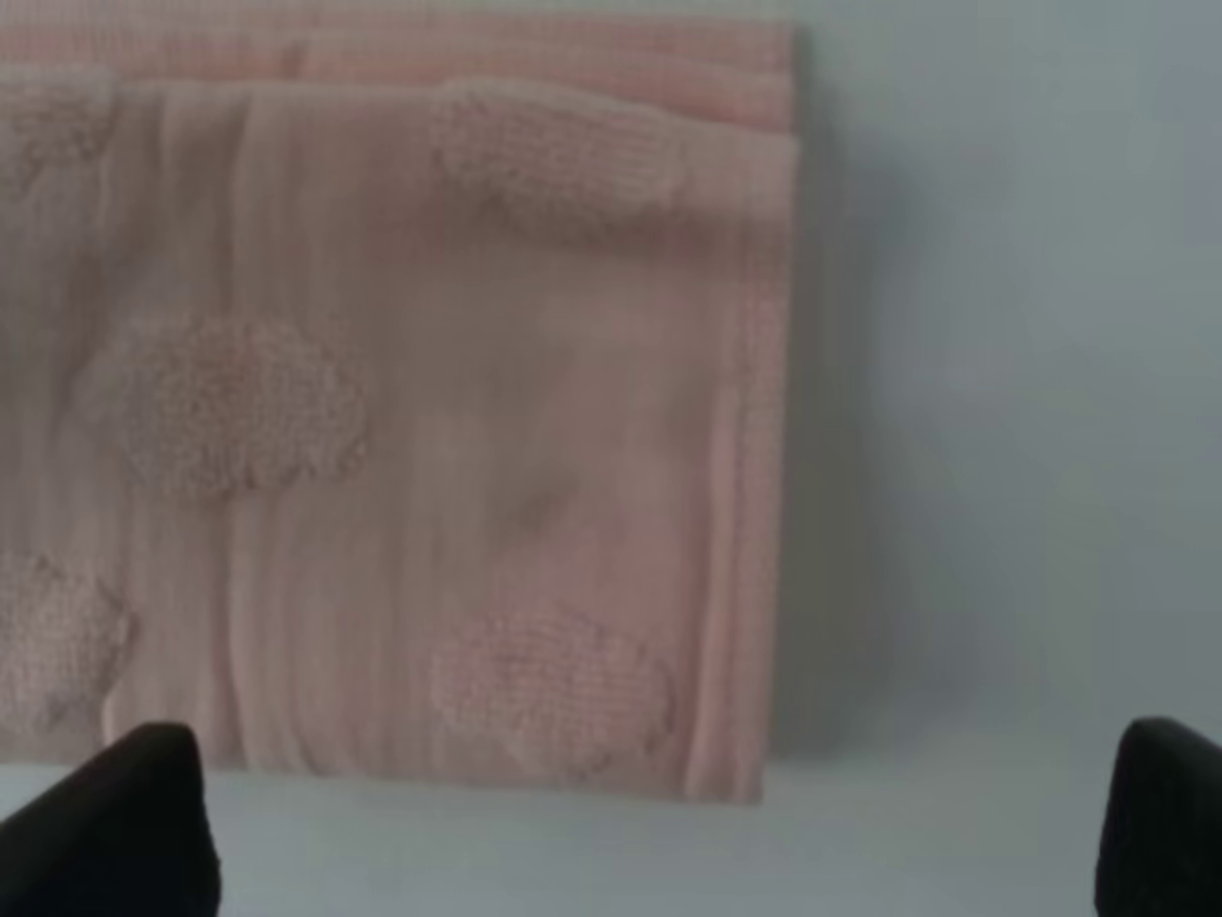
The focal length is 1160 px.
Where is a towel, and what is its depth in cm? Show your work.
Position in the image: (392, 373)
Endpoints: (363, 774), (399, 80)
Size in pixels = sqrt((399 - 363)**2 + (774 - 80)**2) = 695 px
Physical size ~ 11.0 cm
Distance = focal length * physical size / size in pixels = 1160 * 11.0 / 695 = 18.4 cm
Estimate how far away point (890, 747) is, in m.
0.207
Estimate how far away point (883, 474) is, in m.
0.202
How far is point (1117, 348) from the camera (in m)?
0.200
